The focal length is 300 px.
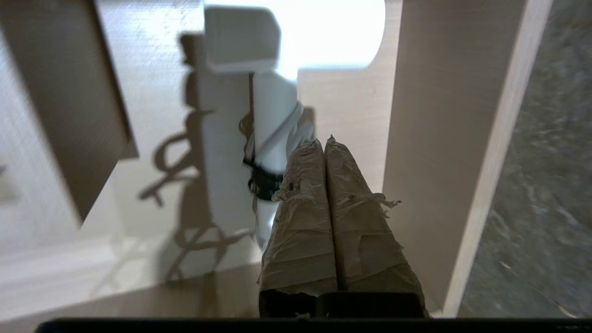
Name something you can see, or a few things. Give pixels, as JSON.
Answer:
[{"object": "hair dryer", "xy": [273, 115]}]

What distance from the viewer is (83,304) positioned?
1.245 ft
